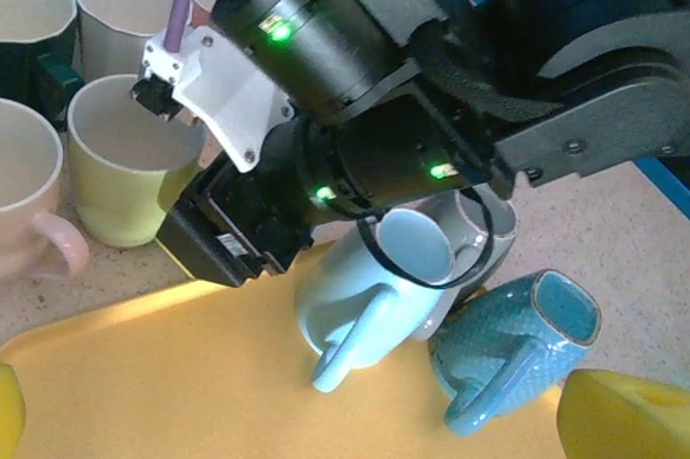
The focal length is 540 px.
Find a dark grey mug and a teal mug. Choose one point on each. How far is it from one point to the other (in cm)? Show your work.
Dark grey mug: pixel (4, 17), depth ≈ 36.1 cm
Teal mug: pixel (526, 331), depth ≈ 33.9 cm
Offset in the image plane ≈ 39.7 cm
Depth offset = 36.1 − 33.9 = 2.2 cm
Total distance = √(offset in the image plane² + depth offset²) = √(39.7² + 2.2²) = 39.8 cm
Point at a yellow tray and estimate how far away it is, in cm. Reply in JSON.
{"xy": [177, 415], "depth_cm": 32.9}
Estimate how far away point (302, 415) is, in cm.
35.4
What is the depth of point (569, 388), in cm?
9.0
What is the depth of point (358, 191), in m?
0.239
